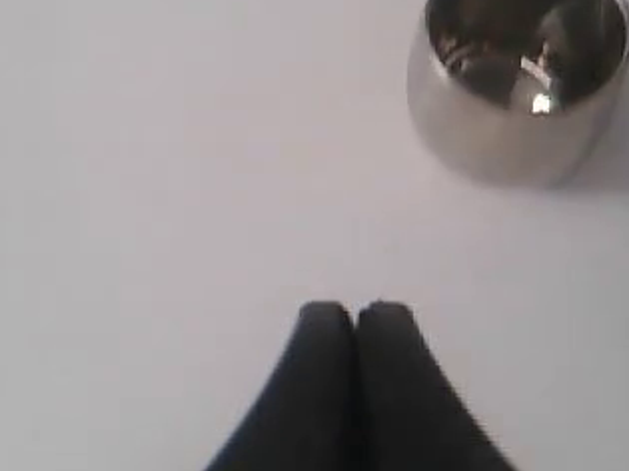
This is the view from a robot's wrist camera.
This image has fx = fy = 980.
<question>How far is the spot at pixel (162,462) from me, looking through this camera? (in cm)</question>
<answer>35.3 cm</answer>
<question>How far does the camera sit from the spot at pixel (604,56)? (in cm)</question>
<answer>33.6 cm</answer>
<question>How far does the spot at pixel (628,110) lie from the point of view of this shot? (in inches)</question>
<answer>15.0 in</answer>
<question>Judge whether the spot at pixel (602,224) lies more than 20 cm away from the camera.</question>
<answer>Yep</answer>
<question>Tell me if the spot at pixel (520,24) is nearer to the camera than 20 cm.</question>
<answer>Nope</answer>
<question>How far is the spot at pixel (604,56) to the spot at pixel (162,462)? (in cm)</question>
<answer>20.7 cm</answer>
